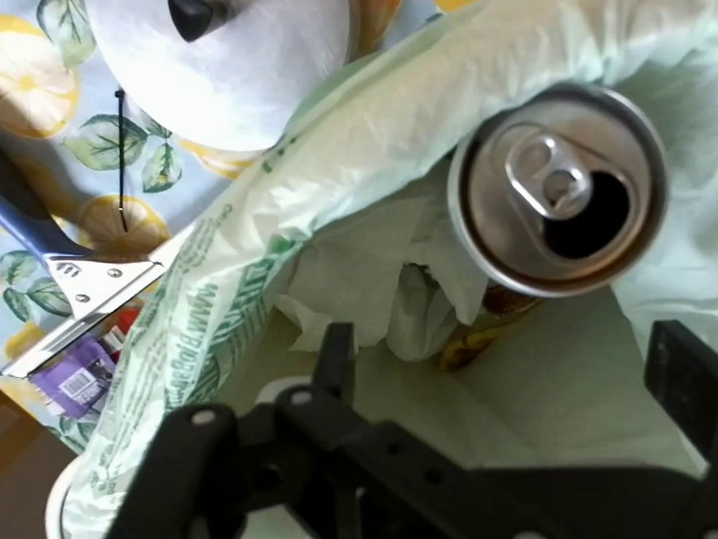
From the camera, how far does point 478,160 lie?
138mm

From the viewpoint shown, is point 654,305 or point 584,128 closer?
point 584,128

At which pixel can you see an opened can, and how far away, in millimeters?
(559,187), 135 millimeters

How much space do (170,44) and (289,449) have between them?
11.05 inches

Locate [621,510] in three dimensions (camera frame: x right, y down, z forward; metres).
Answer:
(0.041, 0.037, 0.082)

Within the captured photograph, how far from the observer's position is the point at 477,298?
281mm

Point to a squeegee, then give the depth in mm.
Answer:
(61, 246), 397 mm

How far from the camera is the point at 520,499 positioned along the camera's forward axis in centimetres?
8.2

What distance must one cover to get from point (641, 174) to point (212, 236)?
0.117 metres

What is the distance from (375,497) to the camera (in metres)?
0.088

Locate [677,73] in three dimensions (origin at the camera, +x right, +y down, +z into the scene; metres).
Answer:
(0.077, -0.047, 0.127)

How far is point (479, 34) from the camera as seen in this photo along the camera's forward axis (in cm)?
12.8

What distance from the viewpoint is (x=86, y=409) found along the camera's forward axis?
465 mm

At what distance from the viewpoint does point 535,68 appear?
123 millimetres

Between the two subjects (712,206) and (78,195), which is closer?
(712,206)

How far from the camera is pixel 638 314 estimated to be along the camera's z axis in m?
0.190

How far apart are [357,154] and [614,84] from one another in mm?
66

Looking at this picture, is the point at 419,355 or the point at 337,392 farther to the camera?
the point at 419,355

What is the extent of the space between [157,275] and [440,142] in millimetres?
334
